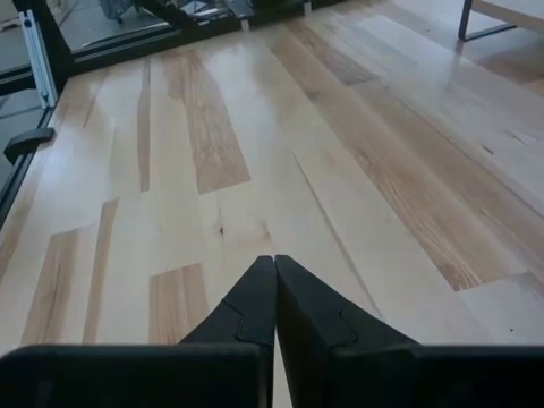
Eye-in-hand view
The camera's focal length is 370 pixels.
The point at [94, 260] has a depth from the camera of 268 millimetres.
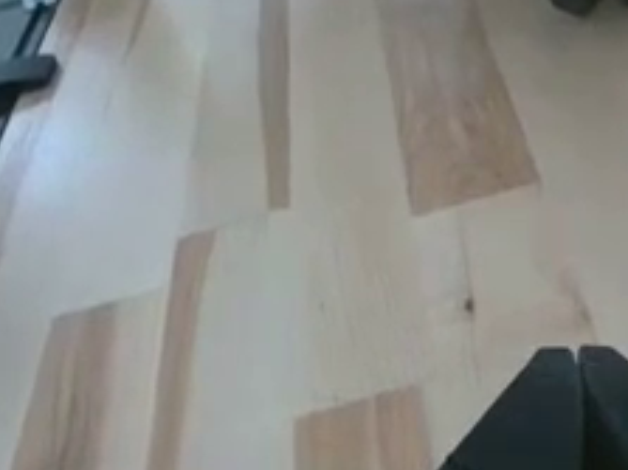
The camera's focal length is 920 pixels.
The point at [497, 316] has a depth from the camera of 269 millimetres.
